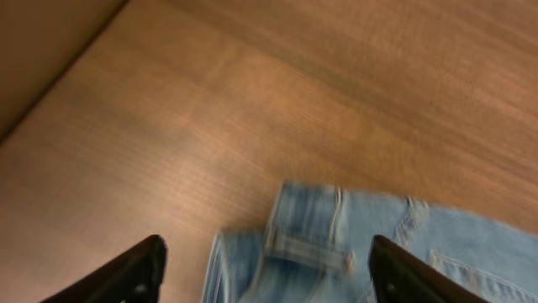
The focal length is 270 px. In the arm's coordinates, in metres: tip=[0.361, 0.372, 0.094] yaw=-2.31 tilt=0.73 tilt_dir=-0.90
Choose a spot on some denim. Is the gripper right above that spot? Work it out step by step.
Denim: at (296, 262)
Where the gripper would land: (246, 235)
Gap right in the picture: about 0.037 m
Gap up in the picture: about -0.019 m
Picture right, in the arm's axes = (cos(yaw), sin(yaw)) = (cos(-2.31), sin(-2.31)) = (-0.674, -0.739)
Picture up, in the arm's axes = (-sin(yaw), cos(yaw)) = (0.739, -0.674)
Move = gap right * picture right + gap up * picture up = 0.037 * (-0.674, -0.739) + (-0.019) * (0.739, -0.674) = (-0.039, -0.015) m
New position = tip + move = (0.361, 0.372) + (-0.039, -0.015) = (0.322, 0.357) m
Length of the move = sqrt((-0.039)^2 + (-0.015)^2) = 0.042 m
Lined up (within 0.02 m)? 0.042 >= 0.02, so no
